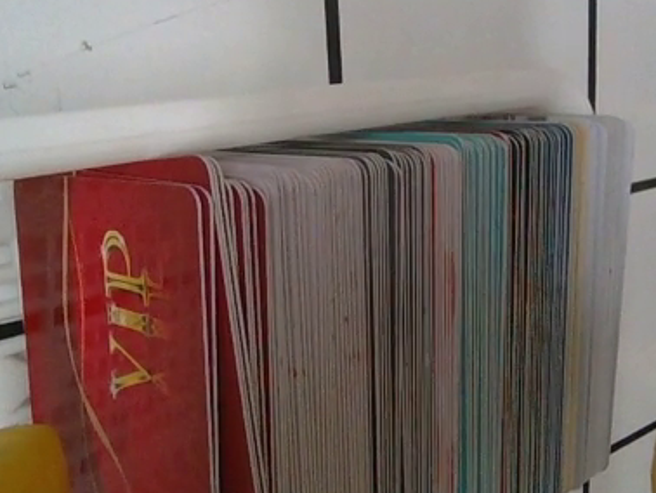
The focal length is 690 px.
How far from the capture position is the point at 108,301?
0.370 ft

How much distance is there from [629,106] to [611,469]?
138mm

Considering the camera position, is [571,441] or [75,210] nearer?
[75,210]

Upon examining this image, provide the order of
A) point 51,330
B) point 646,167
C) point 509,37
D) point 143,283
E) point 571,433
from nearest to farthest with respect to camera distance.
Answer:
point 143,283, point 51,330, point 571,433, point 509,37, point 646,167

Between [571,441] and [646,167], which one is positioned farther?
[646,167]

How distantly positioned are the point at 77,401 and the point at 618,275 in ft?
0.376

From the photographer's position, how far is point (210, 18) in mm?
149

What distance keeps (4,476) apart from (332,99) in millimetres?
97

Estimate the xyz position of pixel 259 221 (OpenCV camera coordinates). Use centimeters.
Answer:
(-1.0, -0.4, 9.9)

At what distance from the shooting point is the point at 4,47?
0.129m

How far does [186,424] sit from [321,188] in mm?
41

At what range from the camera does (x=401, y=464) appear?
0.123 m

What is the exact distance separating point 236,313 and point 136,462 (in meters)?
0.033

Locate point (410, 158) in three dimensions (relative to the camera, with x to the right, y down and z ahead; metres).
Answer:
(0.014, -0.015, 0.116)

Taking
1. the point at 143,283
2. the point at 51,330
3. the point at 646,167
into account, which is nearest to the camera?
the point at 143,283

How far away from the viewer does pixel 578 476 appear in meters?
0.157

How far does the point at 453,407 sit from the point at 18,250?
0.089 metres

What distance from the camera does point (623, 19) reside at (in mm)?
224

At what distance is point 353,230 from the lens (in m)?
0.111

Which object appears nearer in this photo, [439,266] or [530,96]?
[439,266]

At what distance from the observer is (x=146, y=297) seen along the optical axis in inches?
4.15

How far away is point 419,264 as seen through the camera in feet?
0.393

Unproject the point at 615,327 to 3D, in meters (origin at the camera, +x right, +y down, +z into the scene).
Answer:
(0.065, 0.018, 0.155)
